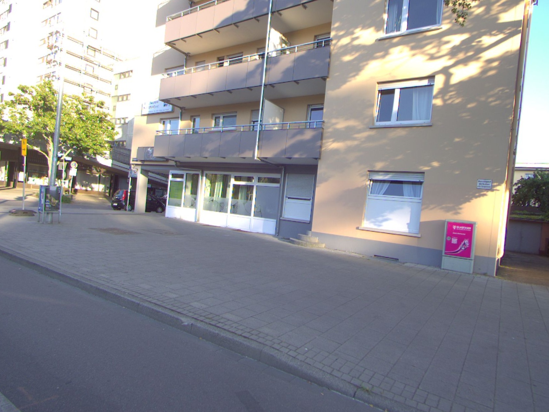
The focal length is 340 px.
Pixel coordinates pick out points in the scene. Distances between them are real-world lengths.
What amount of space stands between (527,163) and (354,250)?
2207 inches

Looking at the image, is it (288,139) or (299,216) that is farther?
(299,216)

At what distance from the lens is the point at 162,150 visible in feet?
55.4

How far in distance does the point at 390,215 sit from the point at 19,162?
152ft

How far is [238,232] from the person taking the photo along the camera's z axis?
1453cm

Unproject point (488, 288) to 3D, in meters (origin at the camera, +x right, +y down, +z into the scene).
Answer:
(4.72, 1.74, 7.22)

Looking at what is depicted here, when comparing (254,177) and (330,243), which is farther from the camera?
(254,177)

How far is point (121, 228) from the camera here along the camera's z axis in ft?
40.0

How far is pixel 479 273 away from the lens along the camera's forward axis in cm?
884

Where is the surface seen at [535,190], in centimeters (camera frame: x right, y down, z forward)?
(2415, -136, 3046)

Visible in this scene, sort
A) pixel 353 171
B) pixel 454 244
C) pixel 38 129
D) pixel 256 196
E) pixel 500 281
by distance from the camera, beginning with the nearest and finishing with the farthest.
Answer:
pixel 500 281
pixel 454 244
pixel 353 171
pixel 256 196
pixel 38 129

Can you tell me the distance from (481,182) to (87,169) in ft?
164

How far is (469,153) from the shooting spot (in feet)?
30.2

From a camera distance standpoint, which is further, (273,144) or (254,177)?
(254,177)

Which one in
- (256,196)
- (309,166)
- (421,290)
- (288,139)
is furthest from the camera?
(256,196)

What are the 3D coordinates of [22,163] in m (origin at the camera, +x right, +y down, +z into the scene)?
(-30.07, -4.91, 41.88)

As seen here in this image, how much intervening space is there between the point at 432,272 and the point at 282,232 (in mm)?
6898

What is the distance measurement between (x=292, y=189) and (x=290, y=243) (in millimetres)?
3100

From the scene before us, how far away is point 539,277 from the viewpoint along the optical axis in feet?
32.1

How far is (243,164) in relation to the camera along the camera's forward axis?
15890mm

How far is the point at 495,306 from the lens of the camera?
5972mm

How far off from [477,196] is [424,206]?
4.55 ft

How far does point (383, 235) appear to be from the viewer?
34.4 ft
